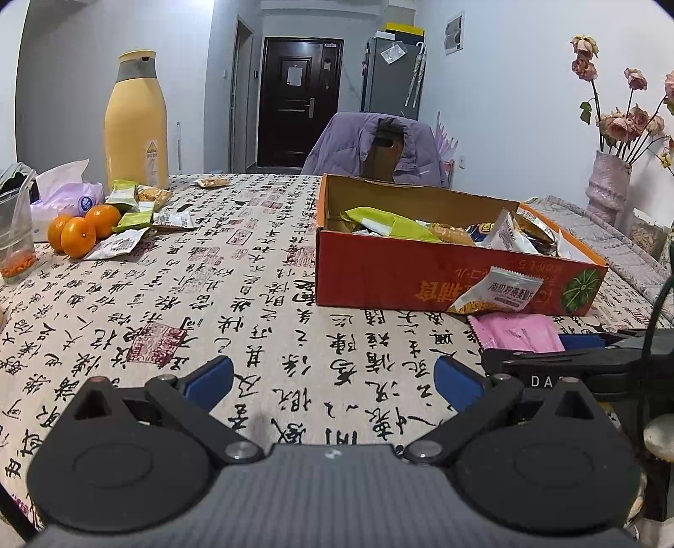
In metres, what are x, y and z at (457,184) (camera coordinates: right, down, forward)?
(0.840, -0.658, 1.970)

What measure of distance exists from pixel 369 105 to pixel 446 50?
100.8cm

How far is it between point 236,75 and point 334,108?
1.65 meters

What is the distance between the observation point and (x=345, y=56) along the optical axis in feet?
12.51

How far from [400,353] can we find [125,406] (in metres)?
0.20

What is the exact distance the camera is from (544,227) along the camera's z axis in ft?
1.01

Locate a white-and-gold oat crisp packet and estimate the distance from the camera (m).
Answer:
(497, 292), 0.246 m

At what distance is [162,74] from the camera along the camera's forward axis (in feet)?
6.69

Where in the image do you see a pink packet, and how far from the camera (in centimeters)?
(513, 332), 24.0 centimeters

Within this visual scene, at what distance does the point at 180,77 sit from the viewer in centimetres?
208.5

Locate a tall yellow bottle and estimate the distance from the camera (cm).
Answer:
[135, 122], 45.1 cm

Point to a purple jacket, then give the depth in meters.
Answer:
[420, 153], 1.222 meters

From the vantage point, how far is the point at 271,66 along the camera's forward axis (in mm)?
3836

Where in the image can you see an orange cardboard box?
(379,278)

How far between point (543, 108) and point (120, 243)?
1.54 meters

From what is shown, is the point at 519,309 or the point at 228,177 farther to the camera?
the point at 228,177

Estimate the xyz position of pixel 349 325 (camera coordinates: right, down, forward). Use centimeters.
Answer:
(1.2, 3.6, 25.4)

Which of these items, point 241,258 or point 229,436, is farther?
point 241,258

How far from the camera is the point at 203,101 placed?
7.328ft

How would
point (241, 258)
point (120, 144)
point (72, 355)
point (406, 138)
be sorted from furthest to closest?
1. point (406, 138)
2. point (120, 144)
3. point (241, 258)
4. point (72, 355)

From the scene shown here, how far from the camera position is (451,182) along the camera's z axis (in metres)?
2.06

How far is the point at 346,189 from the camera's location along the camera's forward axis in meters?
0.44

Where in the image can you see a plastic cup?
[15, 235]
